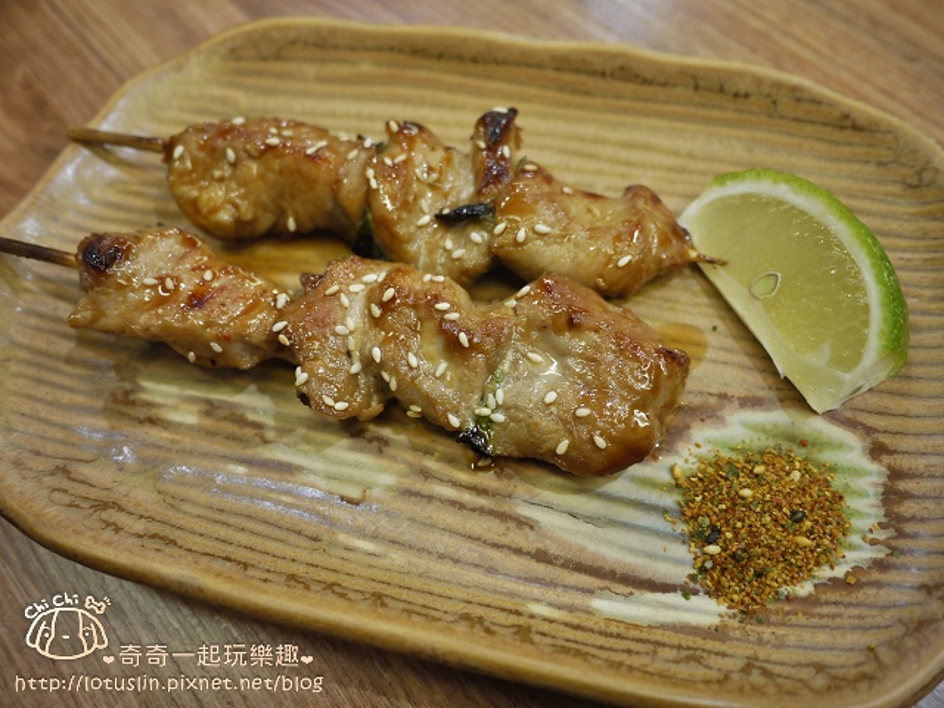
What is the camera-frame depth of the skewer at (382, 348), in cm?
18.2
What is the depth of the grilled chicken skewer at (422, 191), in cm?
20.4
